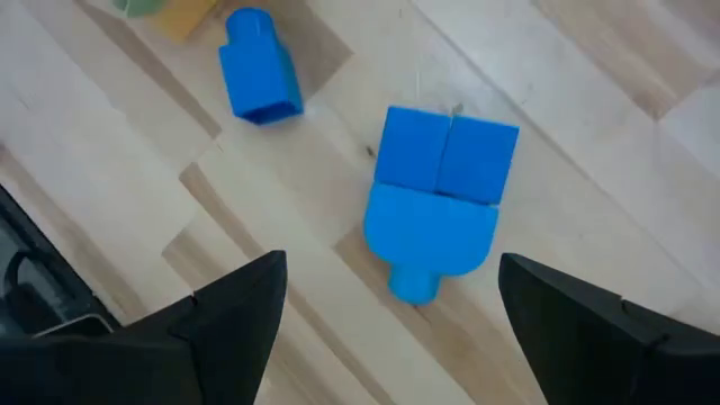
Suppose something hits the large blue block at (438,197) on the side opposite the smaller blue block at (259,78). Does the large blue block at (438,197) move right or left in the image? Left
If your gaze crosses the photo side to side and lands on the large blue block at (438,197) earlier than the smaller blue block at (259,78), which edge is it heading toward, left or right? Left
